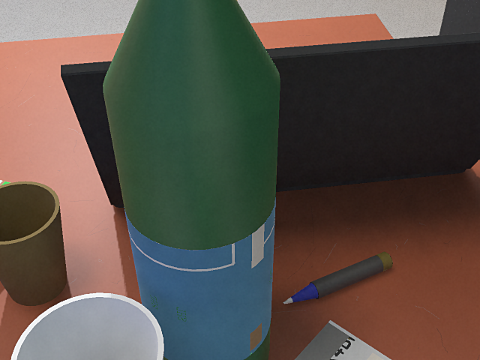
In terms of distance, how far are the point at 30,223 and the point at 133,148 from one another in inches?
9.58

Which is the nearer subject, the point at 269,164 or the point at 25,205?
the point at 269,164

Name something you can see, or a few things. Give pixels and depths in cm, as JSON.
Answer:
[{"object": "marker", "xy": [343, 277], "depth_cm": 48.8}]

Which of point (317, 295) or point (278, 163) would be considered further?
point (278, 163)

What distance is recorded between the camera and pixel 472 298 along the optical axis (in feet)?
1.601

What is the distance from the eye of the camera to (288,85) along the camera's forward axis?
1.349ft

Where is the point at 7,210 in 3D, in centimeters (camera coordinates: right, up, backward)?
(-18.4, -2.4, -48.1)

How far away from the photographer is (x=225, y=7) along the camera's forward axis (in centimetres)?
26.7

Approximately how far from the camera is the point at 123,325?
1.197ft

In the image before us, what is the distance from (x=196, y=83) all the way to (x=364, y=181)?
0.357m

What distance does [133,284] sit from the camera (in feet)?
1.647

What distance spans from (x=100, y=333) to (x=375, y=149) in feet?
0.927

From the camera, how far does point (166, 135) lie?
0.897 ft

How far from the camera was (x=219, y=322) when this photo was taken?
14.38 inches

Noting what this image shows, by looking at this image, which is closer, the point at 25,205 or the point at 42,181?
the point at 25,205

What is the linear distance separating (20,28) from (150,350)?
8.452ft

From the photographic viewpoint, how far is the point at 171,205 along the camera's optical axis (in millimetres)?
302

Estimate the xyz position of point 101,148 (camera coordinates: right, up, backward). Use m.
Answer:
(-0.105, 0.024, -0.460)
